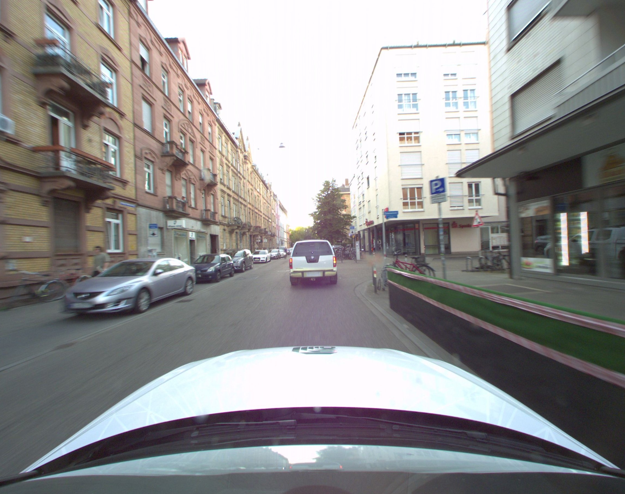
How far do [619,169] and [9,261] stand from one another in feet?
54.6

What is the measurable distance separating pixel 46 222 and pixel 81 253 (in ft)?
5.85

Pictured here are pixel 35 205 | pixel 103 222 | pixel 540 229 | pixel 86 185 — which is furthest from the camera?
pixel 540 229

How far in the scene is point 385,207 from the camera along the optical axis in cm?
2363

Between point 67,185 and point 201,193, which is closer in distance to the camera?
point 67,185

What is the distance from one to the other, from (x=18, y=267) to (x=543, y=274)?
646 inches

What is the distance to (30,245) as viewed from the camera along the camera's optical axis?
29.1 ft

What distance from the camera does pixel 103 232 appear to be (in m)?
12.0

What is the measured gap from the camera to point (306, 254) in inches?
378

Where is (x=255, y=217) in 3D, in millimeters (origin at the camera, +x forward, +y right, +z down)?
(47878, -10319, -5313)

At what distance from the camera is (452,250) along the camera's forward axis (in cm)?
2491

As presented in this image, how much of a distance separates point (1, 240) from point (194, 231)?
528 inches

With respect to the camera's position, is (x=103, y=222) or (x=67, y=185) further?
(x=103, y=222)

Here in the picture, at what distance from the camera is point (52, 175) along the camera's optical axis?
9.14m

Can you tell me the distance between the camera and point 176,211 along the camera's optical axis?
56.3ft

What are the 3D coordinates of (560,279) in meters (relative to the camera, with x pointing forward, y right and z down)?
(7.52, 6.97, 0.89)

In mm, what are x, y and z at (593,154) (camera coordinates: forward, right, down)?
(6517, 6839, -2228)

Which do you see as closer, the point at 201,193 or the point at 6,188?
the point at 6,188

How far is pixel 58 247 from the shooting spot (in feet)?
32.8

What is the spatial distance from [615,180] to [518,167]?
7.31 feet

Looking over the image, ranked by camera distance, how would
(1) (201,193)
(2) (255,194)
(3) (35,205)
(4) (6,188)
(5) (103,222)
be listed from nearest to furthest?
(4) (6,188) → (3) (35,205) → (5) (103,222) → (1) (201,193) → (2) (255,194)

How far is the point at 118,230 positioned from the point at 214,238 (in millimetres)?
13913

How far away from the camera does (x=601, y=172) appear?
20.8 ft
